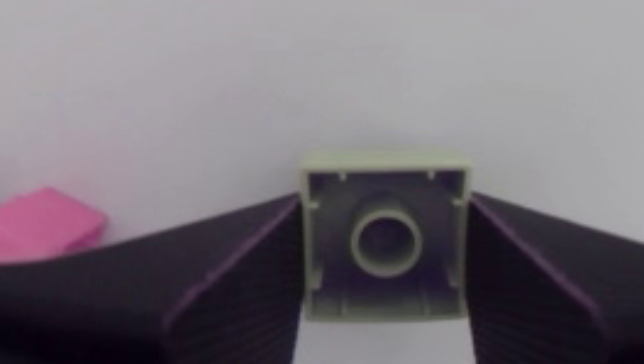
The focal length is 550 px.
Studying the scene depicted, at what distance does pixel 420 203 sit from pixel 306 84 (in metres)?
0.04

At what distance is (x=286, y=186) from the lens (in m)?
0.13

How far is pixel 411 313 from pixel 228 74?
0.07 metres

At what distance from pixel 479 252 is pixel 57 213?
0.308ft

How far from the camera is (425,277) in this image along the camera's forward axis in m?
0.10

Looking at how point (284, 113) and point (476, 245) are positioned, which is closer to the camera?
point (476, 245)

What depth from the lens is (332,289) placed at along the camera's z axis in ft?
0.33

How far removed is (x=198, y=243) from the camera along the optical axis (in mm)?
71

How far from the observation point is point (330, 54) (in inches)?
4.82

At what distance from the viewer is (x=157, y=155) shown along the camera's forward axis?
0.424ft

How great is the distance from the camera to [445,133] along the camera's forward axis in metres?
0.12

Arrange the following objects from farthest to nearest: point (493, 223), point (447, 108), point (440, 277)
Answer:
1. point (447, 108)
2. point (440, 277)
3. point (493, 223)

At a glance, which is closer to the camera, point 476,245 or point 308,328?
point 476,245

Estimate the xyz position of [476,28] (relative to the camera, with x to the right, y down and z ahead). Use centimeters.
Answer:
(3.6, -3.5, 12.0)

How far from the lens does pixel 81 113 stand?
0.13 metres

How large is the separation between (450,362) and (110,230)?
0.09m

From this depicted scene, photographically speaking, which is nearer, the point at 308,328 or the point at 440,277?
the point at 440,277

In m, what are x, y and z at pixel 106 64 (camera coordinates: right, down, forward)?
(-0.053, -0.026, 0.126)

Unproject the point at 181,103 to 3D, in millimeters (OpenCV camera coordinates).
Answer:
(-33, -17, 127)

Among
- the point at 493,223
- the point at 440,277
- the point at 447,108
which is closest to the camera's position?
the point at 493,223

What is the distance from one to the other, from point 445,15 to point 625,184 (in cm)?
6.4

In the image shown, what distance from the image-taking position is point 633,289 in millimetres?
49

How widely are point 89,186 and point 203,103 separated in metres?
0.04
